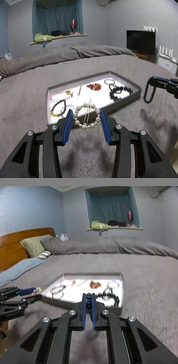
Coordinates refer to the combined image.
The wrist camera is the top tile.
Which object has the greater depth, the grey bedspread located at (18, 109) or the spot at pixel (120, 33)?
The spot at pixel (120, 33).
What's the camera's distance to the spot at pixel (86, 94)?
About 30.0 cm.
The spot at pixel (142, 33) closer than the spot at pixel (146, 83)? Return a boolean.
False
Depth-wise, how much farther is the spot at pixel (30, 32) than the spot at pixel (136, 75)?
About 101.9 cm.
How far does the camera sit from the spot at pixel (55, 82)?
About 40.7 cm.
